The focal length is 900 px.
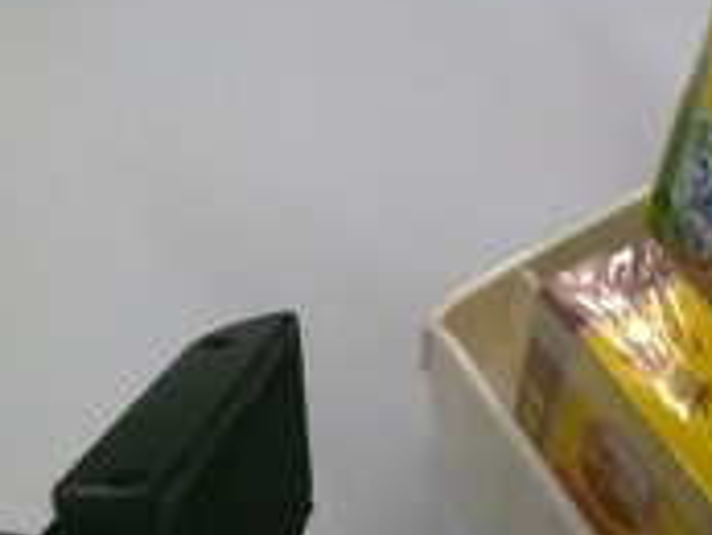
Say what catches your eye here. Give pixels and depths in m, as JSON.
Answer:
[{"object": "small yellow box", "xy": [672, 430], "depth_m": 0.132}]

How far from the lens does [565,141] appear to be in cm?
32.5

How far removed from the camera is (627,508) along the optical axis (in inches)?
6.12

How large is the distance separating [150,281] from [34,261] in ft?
0.119

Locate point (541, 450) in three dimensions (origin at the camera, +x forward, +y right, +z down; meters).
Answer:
(0.184, 0.039, 0.039)

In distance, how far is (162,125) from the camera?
1.095ft

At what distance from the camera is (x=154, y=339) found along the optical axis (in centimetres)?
28.8

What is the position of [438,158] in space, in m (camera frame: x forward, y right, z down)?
(0.323, 0.030, -0.039)

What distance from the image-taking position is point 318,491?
0.852 feet

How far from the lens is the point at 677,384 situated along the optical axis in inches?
5.37

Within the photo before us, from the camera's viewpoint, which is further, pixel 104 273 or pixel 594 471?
pixel 104 273

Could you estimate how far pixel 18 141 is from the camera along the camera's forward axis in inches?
13.04

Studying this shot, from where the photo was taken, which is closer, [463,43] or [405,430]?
[405,430]

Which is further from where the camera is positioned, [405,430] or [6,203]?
[6,203]

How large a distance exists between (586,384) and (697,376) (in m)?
0.019

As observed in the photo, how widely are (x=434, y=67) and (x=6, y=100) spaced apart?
151mm

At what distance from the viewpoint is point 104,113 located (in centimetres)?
33.7

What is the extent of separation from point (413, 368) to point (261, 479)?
7.63 inches
